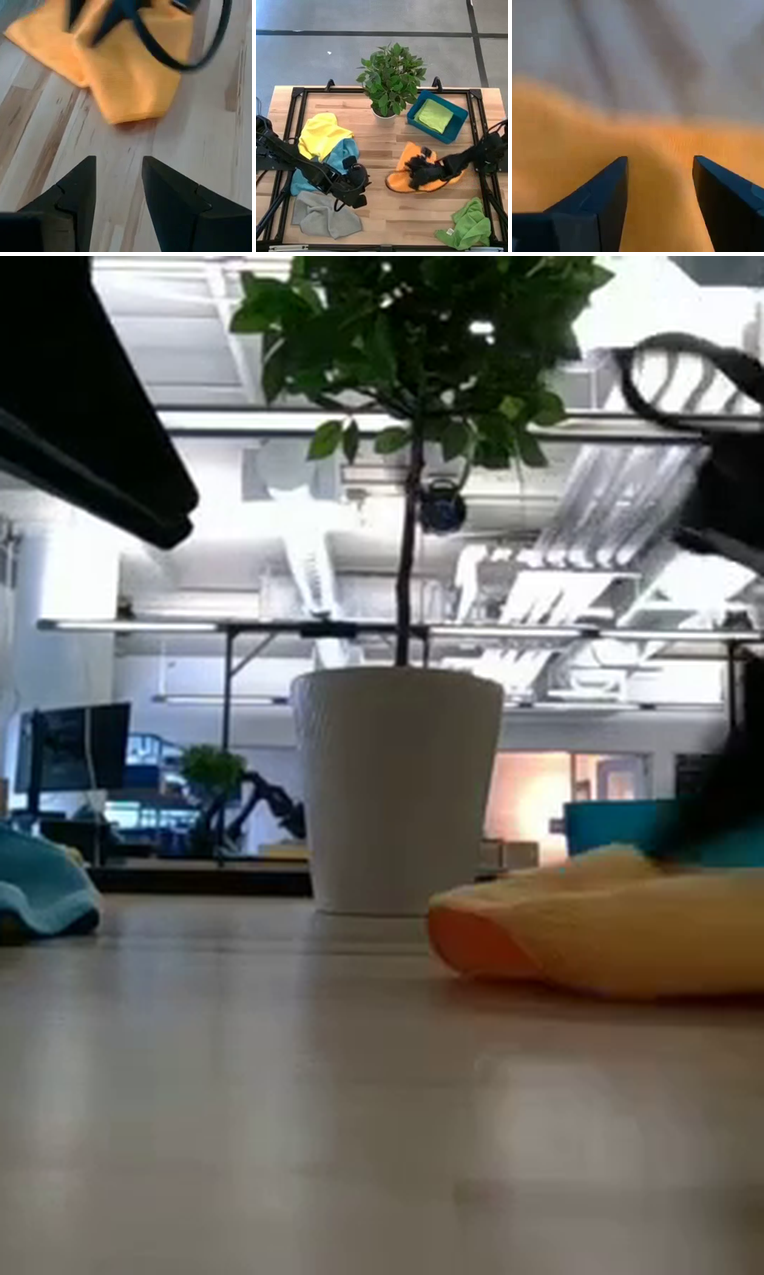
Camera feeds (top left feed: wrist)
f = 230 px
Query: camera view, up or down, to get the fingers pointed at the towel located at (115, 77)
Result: up
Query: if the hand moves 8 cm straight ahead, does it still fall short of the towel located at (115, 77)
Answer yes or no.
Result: yes
